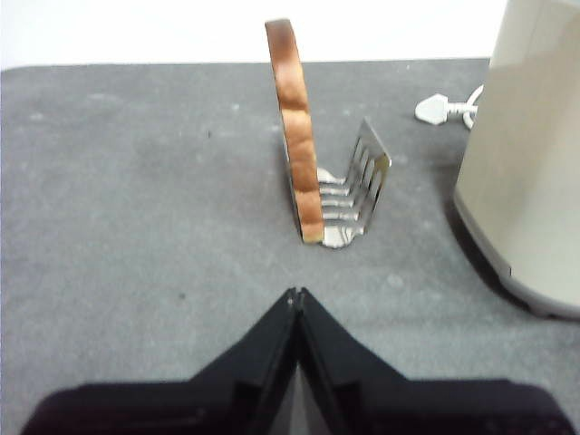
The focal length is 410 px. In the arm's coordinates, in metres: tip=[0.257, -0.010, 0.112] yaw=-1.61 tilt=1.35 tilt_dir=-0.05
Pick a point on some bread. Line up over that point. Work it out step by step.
Bread: pixel (294, 122)
Where the gripper would land: below the picture
Offset right in the picture: about -0.001 m
Offset up in the picture: about 0.148 m
Picture right, in the arm's axes = (cos(yaw), sin(yaw)) = (cos(-1.61), sin(-1.61)) = (-0.039, -0.999)
Picture up, in the arm's axes = (-sin(yaw), cos(yaw)) = (0.999, -0.039)
Move = offset right * picture right + offset up * picture up = -0.001 * (-0.039, -0.999) + 0.148 * (0.999, -0.039) = (0.148, -0.005) m
Goal = tip + move = (0.257, -0.010) + (0.148, -0.005) = (0.405, -0.015) m
Length of the move = sqrt(0.148^2 + (-0.005)^2) = 0.148 m
Lined up to begin with (within 0.02 m)? 0.148 >= 0.02, so no
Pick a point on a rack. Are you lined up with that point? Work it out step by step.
Rack: pixel (357, 195)
Where the gripper would land: below the picture
Offset right in the picture: about 0.056 m
Offset up in the picture: about 0.219 m
Picture right, in the arm's axes = (cos(yaw), sin(yaw)) = (cos(-1.61), sin(-1.61)) = (-0.039, -0.999)
Picture up, in the arm's axes = (-sin(yaw), cos(yaw)) = (0.999, -0.039)
Move = offset right * picture right + offset up * picture up = 0.056 * (-0.039, -0.999) + 0.219 * (0.999, -0.039) = (0.217, -0.064) m
Goal = tip + move = (0.257, -0.010) + (0.217, -0.064) = (0.474, -0.074) m
Length of the move = sqrt(0.217^2 + (-0.064)^2) = 0.226 m
Lined up (within 0.02 m)? 0.226 >= 0.02, so no
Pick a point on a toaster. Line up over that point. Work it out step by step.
Toaster: pixel (531, 153)
Where the gripper would land: below the picture
Offset right in the picture: about 0.129 m
Offset up in the picture: about 0.111 m
Picture right, in the arm's axes = (cos(yaw), sin(yaw)) = (cos(-1.61), sin(-1.61)) = (-0.039, -0.999)
Picture up, in the arm's axes = (-sin(yaw), cos(yaw)) = (0.999, -0.039)
Move = offset right * picture right + offset up * picture up = 0.129 * (-0.039, -0.999) + 0.111 * (0.999, -0.039) = (0.106, -0.133) m
Goal = tip + move = (0.257, -0.010) + (0.106, -0.133) = (0.363, -0.143) m
Length of the move = sqrt(0.106^2 + (-0.133)^2) = 0.170 m
Lined up to begin with (within 0.02 m)? 0.170 >= 0.02, so no
